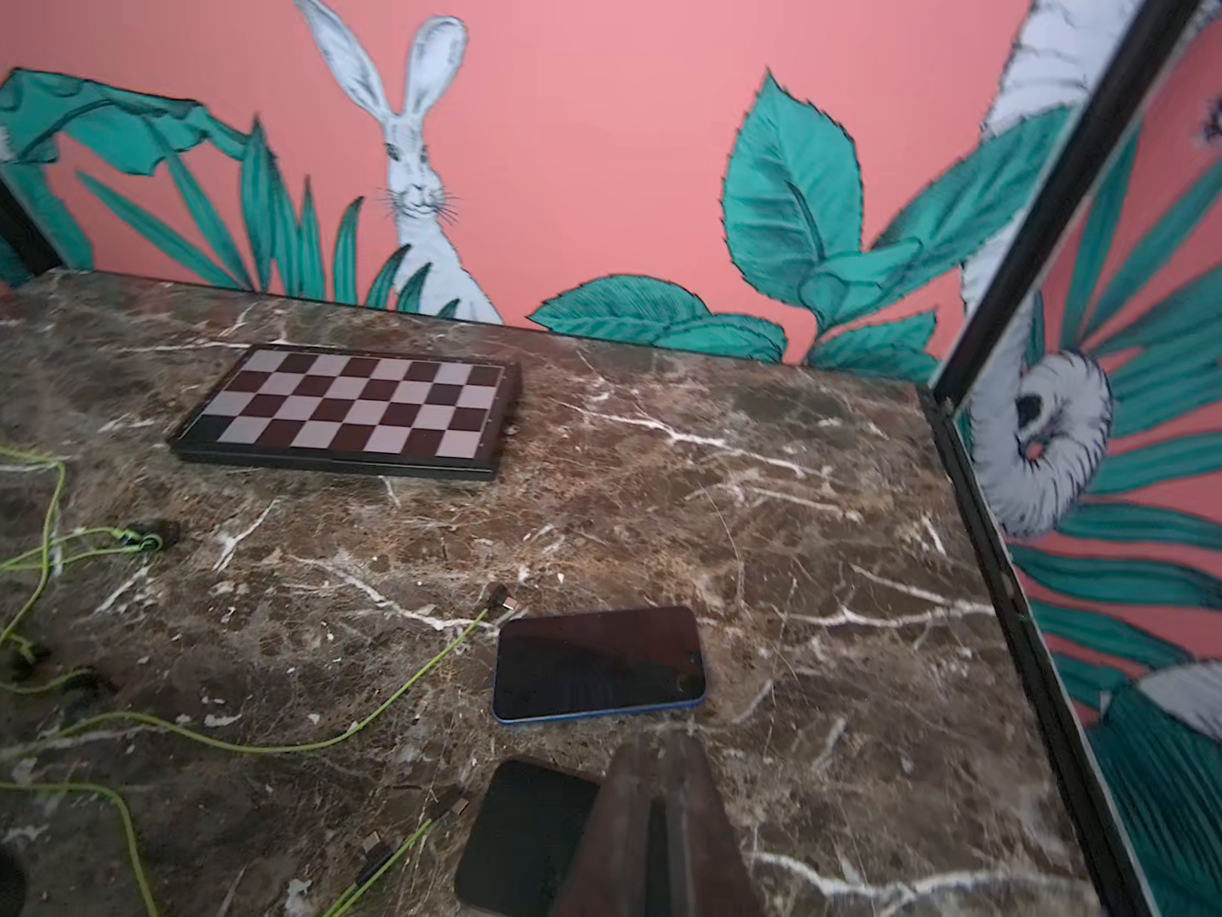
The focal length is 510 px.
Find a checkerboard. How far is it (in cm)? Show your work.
Location: (316, 409)
Endpoints: (204, 400), (503, 423)
Size in pixels = √((503 - 204)² + (423 - 400)²) = 300 px
Actual size ≈ 27.9 cm
Distance = focal length · actual size / size in pixels = 510 · 27.9 / 300 = 47.4 cm
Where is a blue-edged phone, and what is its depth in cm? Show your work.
Location: (591, 663)
Endpoints: (495, 672), (701, 654)
Size in pixels = √((701 - 495)² + (672 - 654)²) = 207 px
Actual size ≈ 14.6 cm
Distance = focal length · actual size / size in pixels = 510 · 14.6 / 207 = 36.0 cm
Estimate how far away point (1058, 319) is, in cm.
51.1
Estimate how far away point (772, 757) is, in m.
0.341
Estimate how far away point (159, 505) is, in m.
0.435
